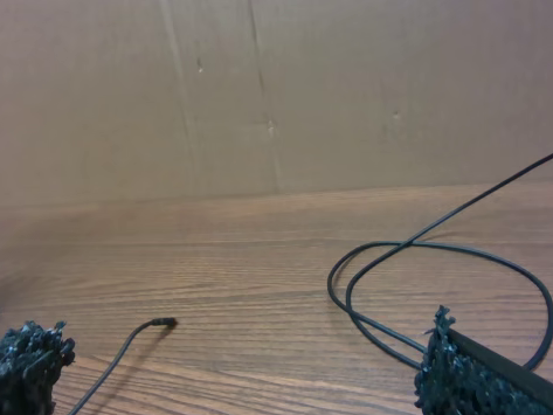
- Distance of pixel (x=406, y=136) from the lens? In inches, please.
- 22.7 inches
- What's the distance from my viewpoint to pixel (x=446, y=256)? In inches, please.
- 16.9 inches
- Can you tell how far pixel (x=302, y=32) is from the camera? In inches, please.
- 21.5 inches
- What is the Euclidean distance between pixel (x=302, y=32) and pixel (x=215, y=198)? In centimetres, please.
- 31.1 centimetres
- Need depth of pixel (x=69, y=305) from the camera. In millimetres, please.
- 446 millimetres
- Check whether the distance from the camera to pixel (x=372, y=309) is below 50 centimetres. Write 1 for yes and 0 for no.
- 1
